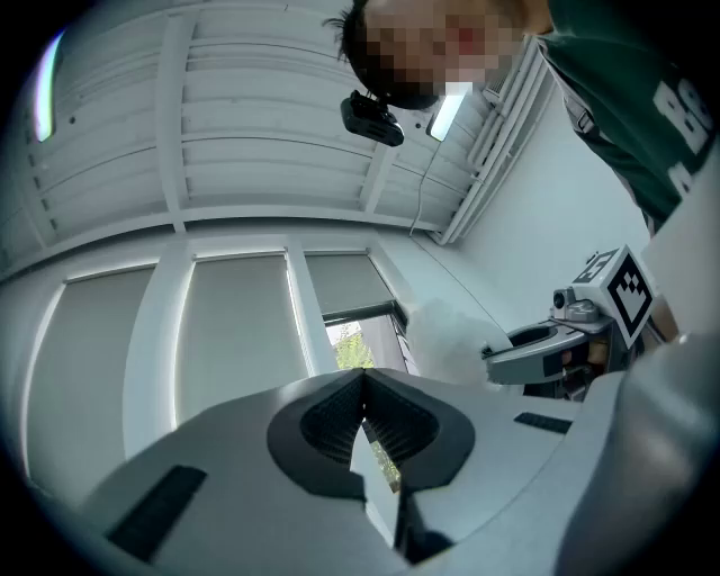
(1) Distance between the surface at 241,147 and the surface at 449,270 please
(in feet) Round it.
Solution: Approx. 7 feet
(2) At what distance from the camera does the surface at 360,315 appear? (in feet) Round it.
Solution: Approx. 4 feet
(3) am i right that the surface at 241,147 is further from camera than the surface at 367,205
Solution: Nope
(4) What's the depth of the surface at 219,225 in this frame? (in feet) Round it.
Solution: Approx. 4 feet
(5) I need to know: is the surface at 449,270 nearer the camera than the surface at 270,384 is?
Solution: Nope
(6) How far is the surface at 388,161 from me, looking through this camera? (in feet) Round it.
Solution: Approx. 4 feet
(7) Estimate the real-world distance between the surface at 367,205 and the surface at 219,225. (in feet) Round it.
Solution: Approx. 4 feet
